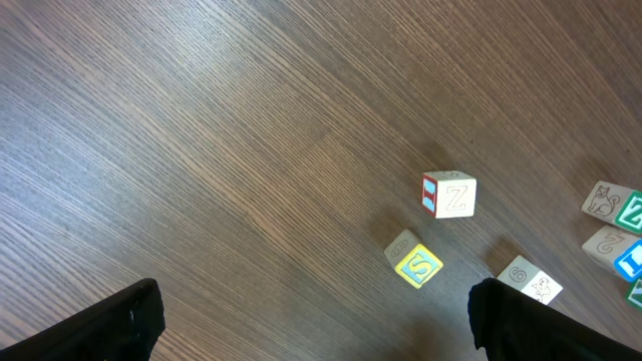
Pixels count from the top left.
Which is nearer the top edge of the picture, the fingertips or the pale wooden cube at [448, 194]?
The pale wooden cube at [448, 194] is closer to the top edge than the fingertips.

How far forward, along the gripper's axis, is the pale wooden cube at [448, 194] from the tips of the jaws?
The pale wooden cube at [448, 194] is 14.3cm ahead.

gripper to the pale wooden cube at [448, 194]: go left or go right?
Right, as far as I can tell.

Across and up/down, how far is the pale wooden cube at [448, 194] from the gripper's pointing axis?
Move 9.5cm to the right and 4.3cm down.

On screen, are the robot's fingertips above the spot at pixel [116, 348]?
Yes.

